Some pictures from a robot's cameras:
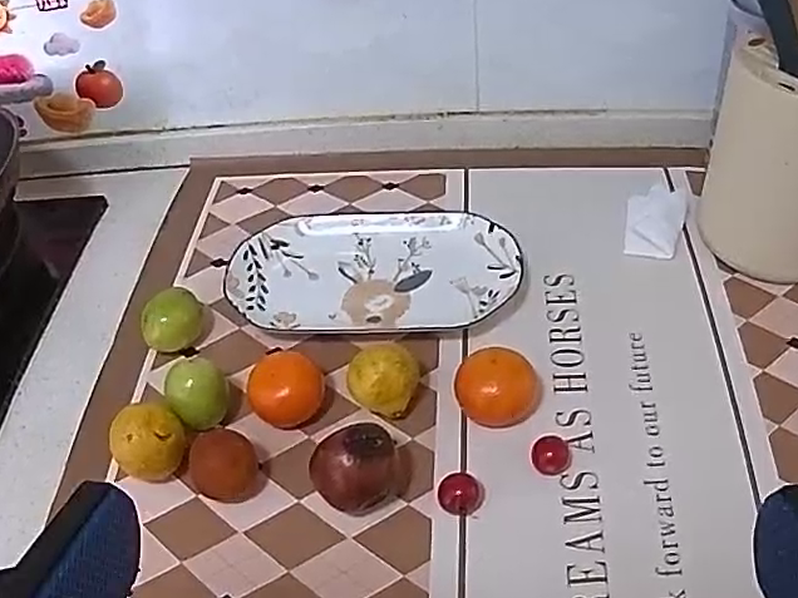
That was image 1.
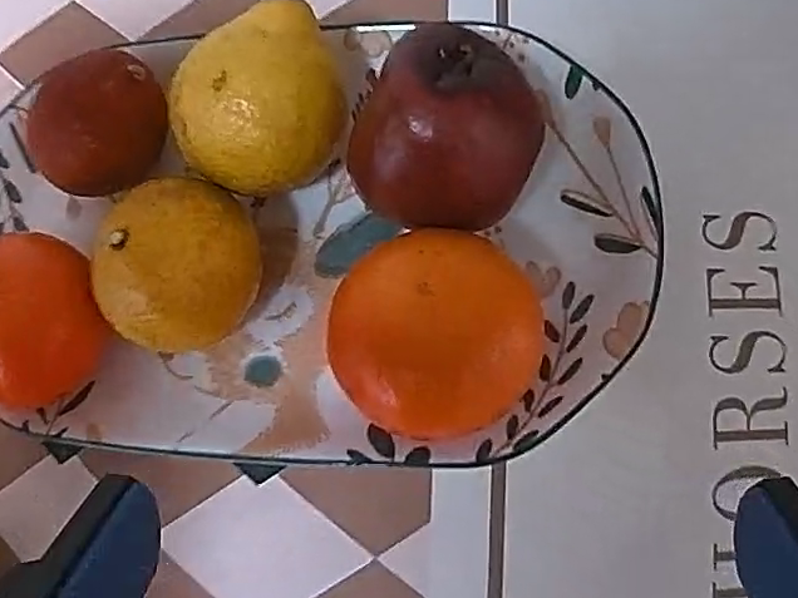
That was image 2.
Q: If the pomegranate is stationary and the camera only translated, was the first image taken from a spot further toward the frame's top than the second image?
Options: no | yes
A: yes
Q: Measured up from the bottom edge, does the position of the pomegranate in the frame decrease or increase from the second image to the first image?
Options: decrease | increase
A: decrease
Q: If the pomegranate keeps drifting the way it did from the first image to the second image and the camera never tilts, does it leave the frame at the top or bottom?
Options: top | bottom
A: top
